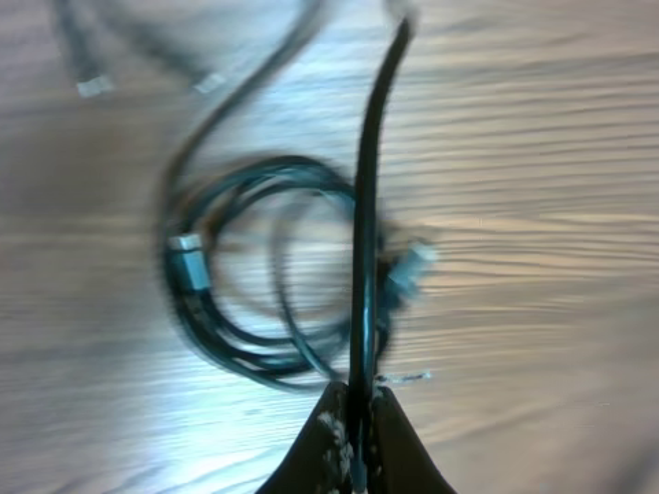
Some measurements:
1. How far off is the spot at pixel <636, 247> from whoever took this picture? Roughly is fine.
13 inches
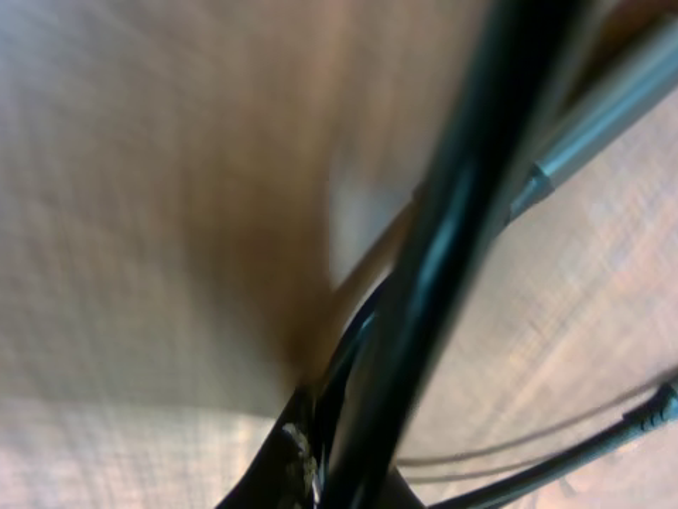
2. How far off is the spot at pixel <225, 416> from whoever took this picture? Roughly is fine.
4 inches
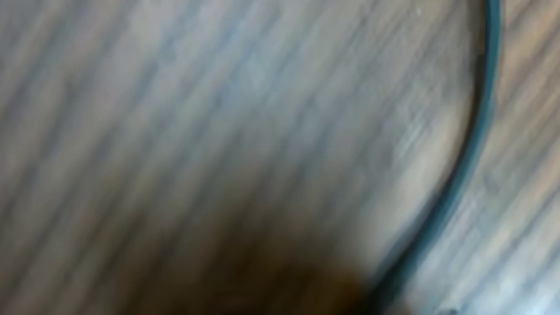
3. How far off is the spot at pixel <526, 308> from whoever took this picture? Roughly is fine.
4 inches
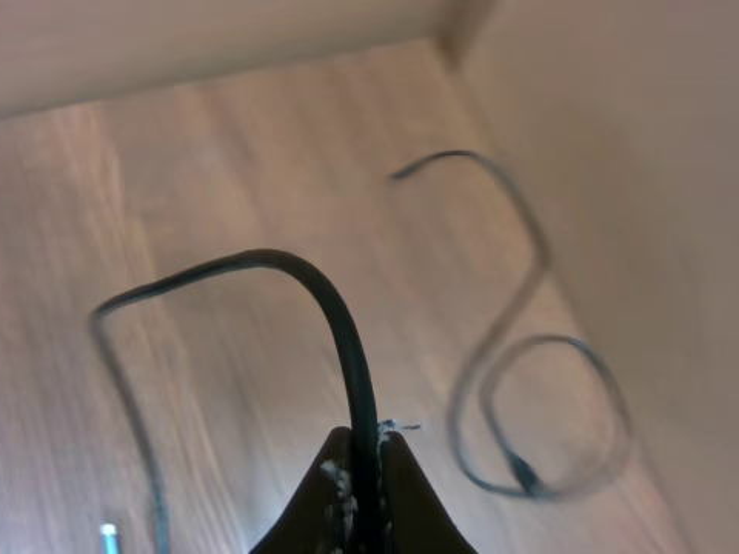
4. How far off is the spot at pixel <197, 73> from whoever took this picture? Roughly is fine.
20 inches
